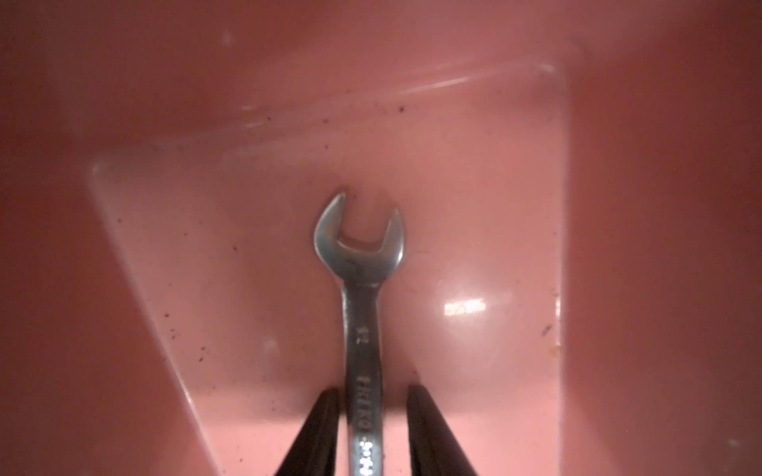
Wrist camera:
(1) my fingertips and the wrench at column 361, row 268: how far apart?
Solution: Looks like 5 centimetres.
